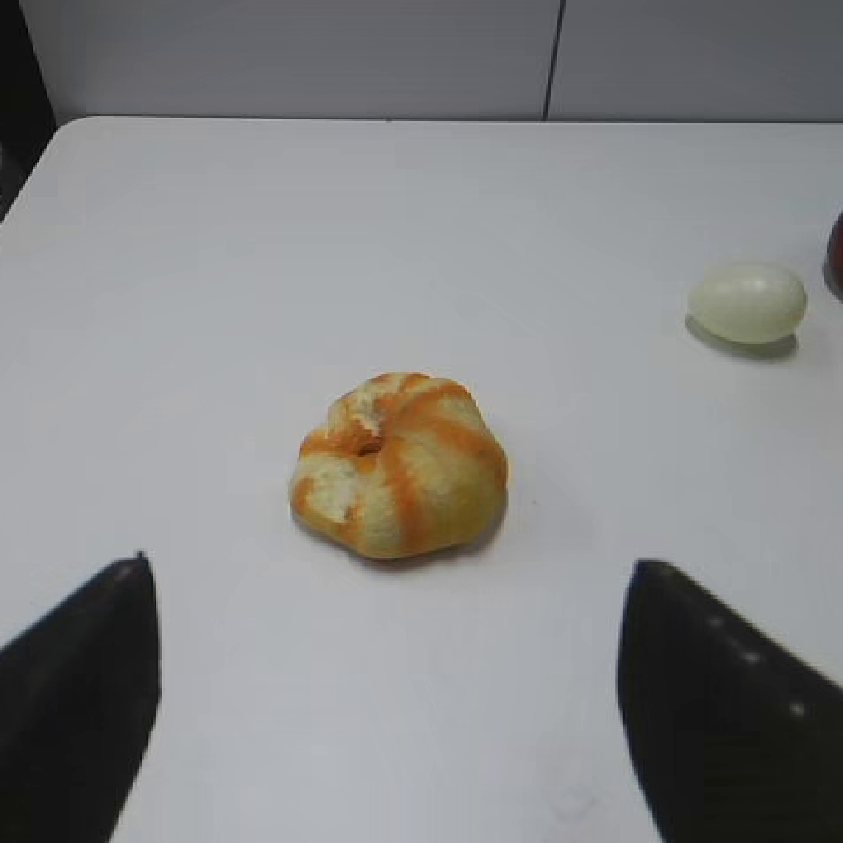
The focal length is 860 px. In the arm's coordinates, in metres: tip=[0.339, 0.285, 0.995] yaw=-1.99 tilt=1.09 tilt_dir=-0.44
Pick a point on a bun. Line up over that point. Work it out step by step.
Bun: pixel (399, 466)
Where the gripper would land: below the picture
Gap right in the picture ≈ 0.019 m
Gap up in the picture ≈ 0.188 m
Picture right, in the arm's axes = (cos(yaw), sin(yaw)) = (cos(-1.99), sin(-1.99)) = (-0.407, -0.913)
Picture up, in the arm's axes = (-sin(yaw), cos(yaw)) = (0.913, -0.407)
Move = gap right × picture right + gap up × picture up = 0.019 × (-0.407, -0.913) + 0.188 × (0.913, -0.407) = (0.164, -0.094) m
Goal = tip + move = (0.339, 0.285) + (0.164, -0.094) = (0.503, 0.191) m
Length of the move = √(0.164² + (-0.094)²) = 0.189 m
Lined up to begin with (within 0.02 m)? 0.189 ≥ 0.02, so no
